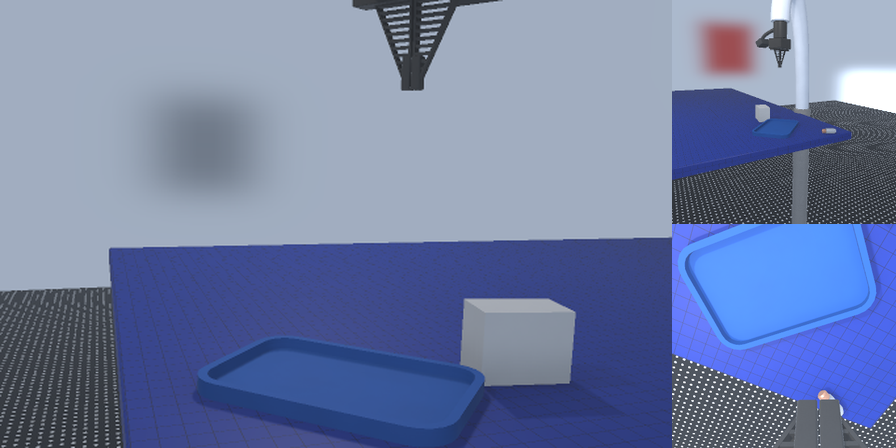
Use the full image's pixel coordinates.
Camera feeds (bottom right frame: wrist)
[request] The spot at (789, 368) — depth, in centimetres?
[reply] Around 38.7cm.
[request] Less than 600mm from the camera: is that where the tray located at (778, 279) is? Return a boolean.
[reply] True
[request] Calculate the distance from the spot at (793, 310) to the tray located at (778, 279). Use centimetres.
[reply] Around 4.3cm.
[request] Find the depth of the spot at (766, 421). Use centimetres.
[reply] Around 169.8cm.
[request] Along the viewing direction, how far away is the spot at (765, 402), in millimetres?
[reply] Around 1623mm.
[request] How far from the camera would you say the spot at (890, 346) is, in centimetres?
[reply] Around 35.5cm.
